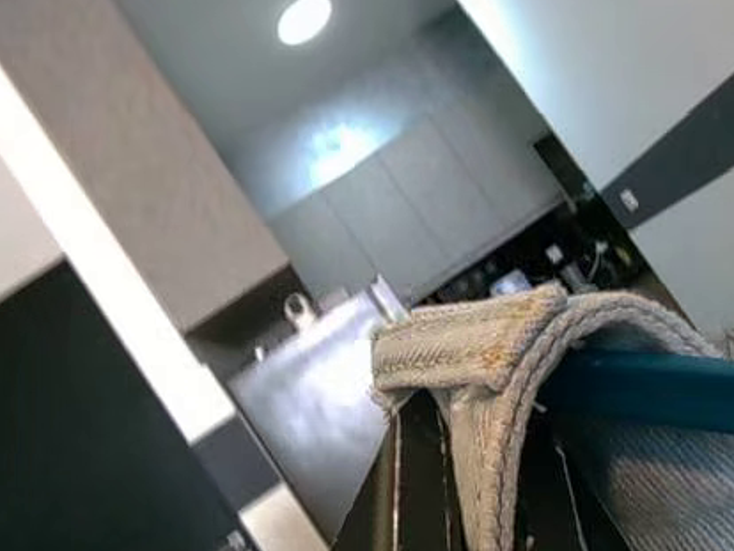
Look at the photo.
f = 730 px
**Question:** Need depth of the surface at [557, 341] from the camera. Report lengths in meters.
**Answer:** 0.081 m

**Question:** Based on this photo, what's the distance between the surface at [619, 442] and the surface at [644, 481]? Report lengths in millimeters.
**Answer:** 6 mm

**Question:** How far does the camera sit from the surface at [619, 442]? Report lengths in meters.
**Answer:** 0.094 m

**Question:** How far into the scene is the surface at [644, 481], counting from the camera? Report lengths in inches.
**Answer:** 3.6 in

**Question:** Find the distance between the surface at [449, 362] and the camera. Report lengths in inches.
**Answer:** 3.4 in

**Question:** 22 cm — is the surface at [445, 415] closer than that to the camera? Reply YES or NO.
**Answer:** YES

